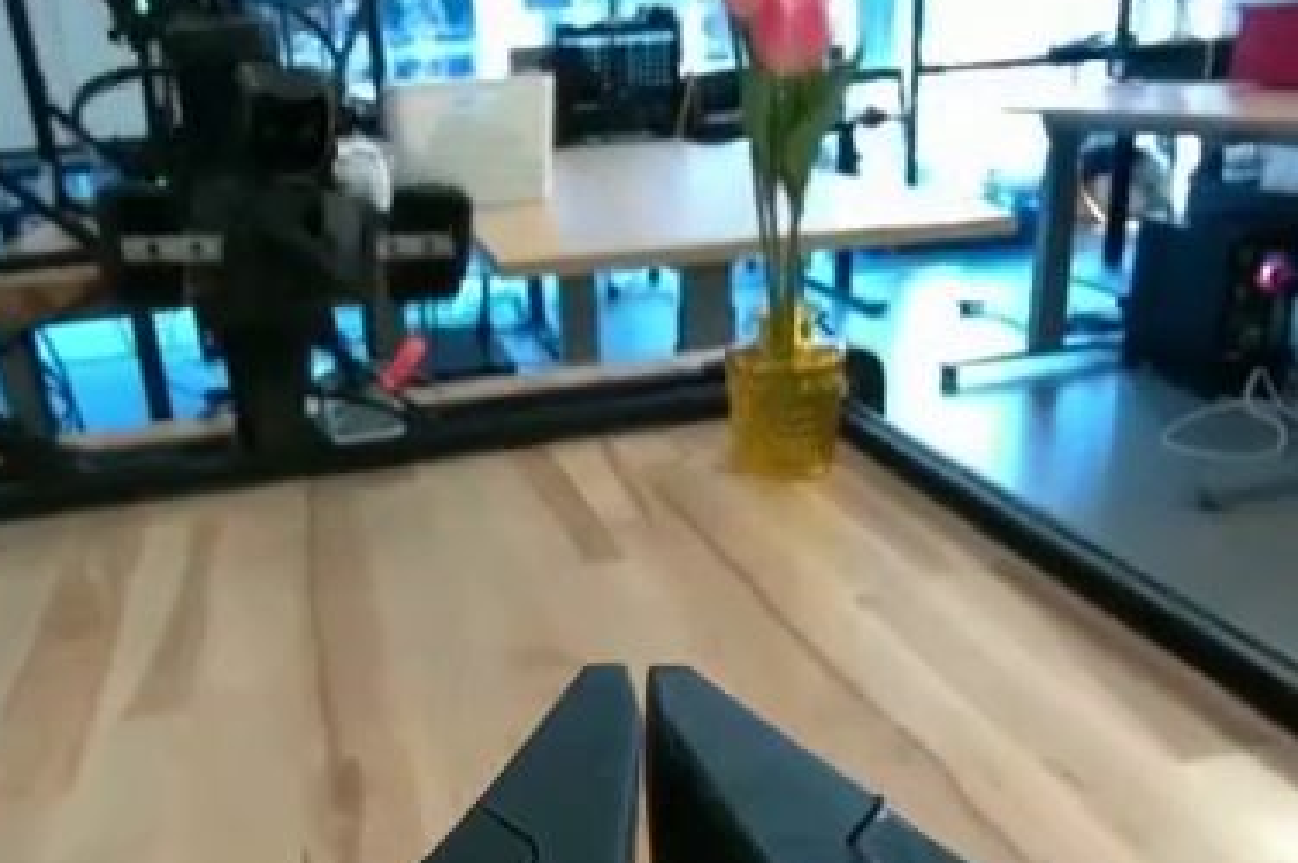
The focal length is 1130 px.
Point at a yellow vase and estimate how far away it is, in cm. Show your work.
Position in the image: (785, 381)
Endpoints: (785, 315), (785, 478)
Apparent span = 478 − 315 = 163 px
Physical span ≈ 9.8 cm
Distance = focal length × physical span / apparent span = 1130 × 9.8 / 163 = 67.9 cm
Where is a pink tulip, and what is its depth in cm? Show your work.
Position in the image: (792, 36)
Endpoints: (747, 27), (829, 13)
Apparent span = √((829 − 747)² + (27 − 13)²) = 83 px
Physical span ≈ 3.5 cm
Distance = focal length × physical span / apparent span = 1130 × 3.5 / 83 = 47.7 cm
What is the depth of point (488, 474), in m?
0.744
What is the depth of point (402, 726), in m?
0.466
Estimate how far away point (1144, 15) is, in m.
3.740
